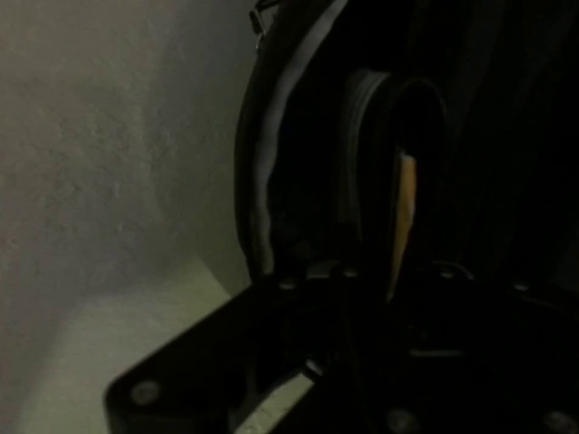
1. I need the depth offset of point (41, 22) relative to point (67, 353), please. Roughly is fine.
0.03 m
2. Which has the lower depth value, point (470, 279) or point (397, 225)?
point (470, 279)
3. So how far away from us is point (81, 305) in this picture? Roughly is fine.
0.18 m
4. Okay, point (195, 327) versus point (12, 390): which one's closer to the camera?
point (195, 327)
